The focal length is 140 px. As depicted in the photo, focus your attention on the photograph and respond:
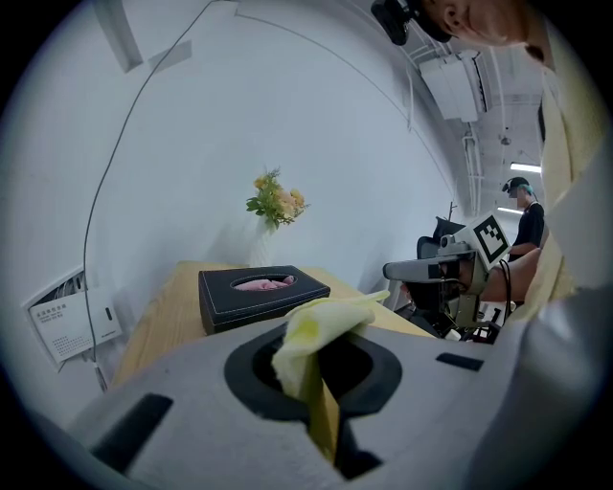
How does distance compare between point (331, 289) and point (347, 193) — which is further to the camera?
point (347, 193)

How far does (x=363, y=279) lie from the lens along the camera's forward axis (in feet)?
3.436

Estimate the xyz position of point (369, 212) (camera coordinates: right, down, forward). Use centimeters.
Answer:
(42.4, -21.5, 91.8)

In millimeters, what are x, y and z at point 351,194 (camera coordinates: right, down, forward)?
(272, -298, 813)

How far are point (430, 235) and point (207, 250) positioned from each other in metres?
2.470

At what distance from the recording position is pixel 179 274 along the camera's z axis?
1.098 feet

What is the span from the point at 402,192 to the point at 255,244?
1.285 m

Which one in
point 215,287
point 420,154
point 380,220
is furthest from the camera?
point 420,154

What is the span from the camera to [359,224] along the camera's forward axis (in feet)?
2.936

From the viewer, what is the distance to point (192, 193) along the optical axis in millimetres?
449

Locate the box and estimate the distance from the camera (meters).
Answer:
(261, 295), 0.191 meters

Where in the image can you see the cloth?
(312, 336)

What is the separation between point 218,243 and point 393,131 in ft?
4.774

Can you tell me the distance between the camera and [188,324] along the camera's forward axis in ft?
0.635

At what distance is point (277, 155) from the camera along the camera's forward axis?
570mm

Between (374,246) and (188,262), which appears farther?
(374,246)

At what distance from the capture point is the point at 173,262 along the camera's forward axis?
452 millimetres

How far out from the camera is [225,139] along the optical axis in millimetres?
454

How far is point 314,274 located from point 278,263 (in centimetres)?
18.8
